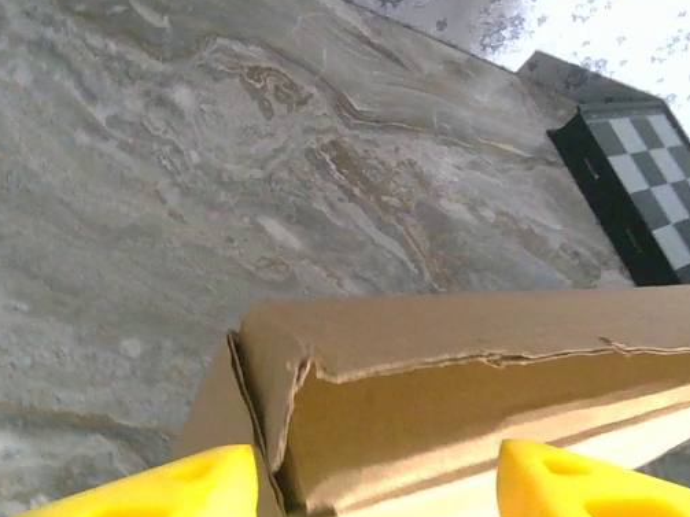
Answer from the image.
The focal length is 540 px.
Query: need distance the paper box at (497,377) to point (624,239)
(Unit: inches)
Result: About 16.0 inches.
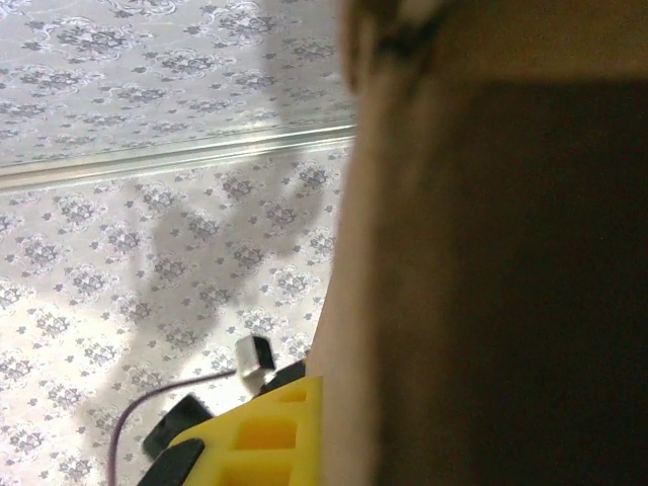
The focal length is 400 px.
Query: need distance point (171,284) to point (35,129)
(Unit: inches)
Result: About 11.3 inches.
